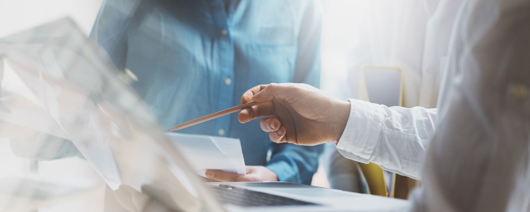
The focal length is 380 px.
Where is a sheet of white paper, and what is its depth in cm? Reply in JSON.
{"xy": [210, 152], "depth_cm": 67.8}
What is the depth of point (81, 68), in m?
0.39
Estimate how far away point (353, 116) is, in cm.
76.5
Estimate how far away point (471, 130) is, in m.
0.35
